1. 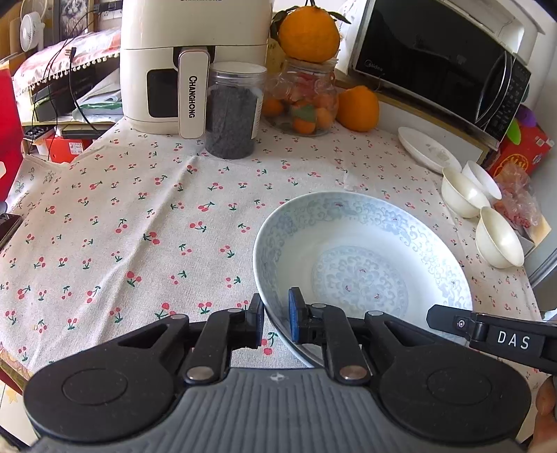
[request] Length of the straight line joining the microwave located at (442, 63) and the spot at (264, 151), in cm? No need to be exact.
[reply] 44 cm
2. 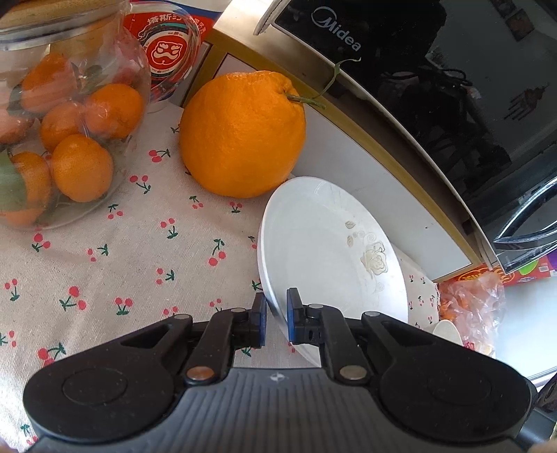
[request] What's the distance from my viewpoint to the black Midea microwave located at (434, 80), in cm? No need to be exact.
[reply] 13 cm
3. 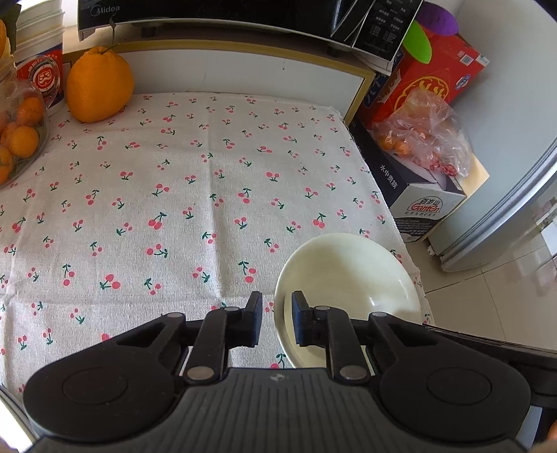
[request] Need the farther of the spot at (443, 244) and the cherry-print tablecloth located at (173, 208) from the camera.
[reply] the spot at (443, 244)
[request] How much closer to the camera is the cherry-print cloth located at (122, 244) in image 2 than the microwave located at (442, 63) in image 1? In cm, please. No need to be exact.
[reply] 23 cm
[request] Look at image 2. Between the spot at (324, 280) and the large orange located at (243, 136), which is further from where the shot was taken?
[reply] the spot at (324, 280)
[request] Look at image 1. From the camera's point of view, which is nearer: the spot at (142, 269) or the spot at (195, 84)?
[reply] the spot at (142, 269)
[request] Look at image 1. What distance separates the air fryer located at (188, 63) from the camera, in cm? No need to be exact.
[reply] 22 cm
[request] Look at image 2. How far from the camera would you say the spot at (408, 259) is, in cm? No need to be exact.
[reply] 33 cm
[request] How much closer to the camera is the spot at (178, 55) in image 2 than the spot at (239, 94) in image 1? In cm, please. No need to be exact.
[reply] 12 cm
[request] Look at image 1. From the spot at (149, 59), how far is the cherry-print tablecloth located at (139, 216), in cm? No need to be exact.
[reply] 21 cm
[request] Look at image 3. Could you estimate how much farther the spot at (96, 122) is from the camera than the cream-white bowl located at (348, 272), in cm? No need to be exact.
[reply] 5 cm
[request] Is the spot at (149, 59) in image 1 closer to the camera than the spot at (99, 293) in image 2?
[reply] no
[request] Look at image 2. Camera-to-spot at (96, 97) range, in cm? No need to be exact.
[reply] 9 cm
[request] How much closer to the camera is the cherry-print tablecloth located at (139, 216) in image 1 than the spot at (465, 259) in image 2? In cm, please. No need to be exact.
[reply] 11 cm
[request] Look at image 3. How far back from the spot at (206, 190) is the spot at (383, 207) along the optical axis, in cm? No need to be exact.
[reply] 5 cm
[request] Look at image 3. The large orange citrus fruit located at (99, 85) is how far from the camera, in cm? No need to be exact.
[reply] 20 cm
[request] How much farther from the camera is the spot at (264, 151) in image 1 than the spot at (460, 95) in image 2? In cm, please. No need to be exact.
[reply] 22 cm
